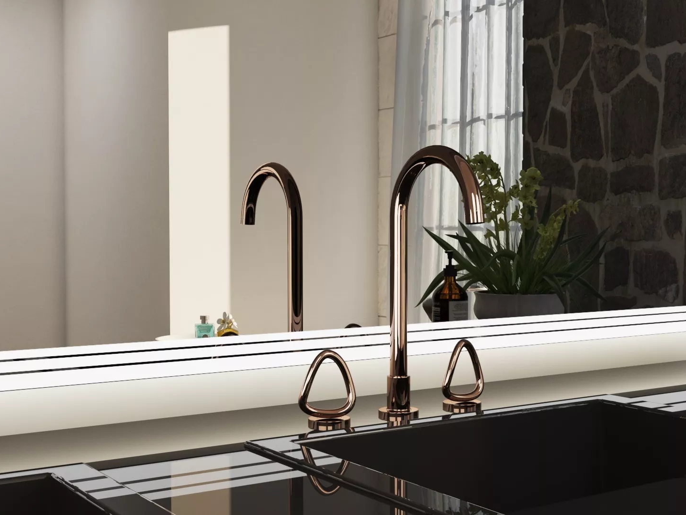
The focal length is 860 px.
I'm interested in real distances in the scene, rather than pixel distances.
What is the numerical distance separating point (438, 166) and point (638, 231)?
62cm

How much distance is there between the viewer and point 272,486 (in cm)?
96

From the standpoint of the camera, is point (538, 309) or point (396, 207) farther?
point (538, 309)

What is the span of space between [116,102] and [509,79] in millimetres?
794

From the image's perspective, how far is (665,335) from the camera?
6.16 ft

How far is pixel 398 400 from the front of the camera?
1.30 metres

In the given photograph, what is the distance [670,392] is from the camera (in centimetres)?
150

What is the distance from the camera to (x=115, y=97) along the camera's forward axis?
128 centimetres

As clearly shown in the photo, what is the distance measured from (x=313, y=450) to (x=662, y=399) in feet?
2.17

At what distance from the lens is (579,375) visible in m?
1.70

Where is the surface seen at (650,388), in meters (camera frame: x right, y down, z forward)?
(0.56, 0.24, 1.54)

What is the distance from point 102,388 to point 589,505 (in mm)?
754

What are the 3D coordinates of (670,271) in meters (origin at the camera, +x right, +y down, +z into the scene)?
(0.76, 0.03, 1.96)

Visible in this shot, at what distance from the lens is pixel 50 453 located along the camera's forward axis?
112 centimetres

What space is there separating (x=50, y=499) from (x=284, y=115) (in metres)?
0.71

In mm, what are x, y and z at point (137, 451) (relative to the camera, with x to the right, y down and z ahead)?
(-268, 254, 1135)

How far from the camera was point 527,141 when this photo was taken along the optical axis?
68.1 inches

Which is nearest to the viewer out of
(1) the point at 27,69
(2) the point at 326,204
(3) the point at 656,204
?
(1) the point at 27,69

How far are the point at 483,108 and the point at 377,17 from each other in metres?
0.28

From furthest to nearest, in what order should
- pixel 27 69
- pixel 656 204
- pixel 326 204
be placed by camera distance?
1. pixel 656 204
2. pixel 326 204
3. pixel 27 69

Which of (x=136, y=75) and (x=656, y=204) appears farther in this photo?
(x=656, y=204)

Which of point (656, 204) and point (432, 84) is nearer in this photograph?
point (432, 84)

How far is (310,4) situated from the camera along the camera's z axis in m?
1.47
